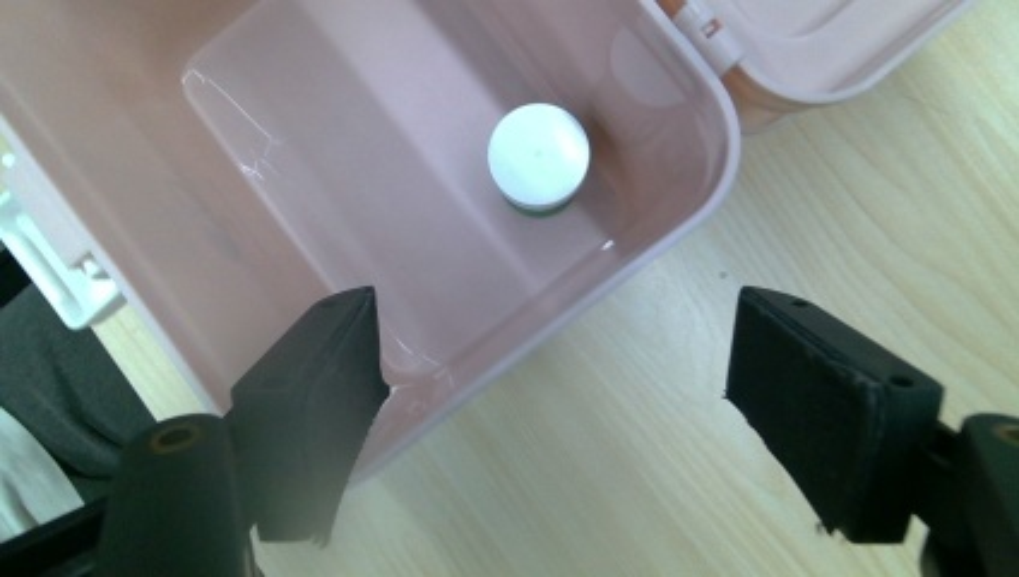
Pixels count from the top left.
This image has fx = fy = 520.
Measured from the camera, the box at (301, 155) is 266 mm away.
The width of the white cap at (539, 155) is 42 mm.
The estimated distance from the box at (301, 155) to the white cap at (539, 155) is 133 mm.
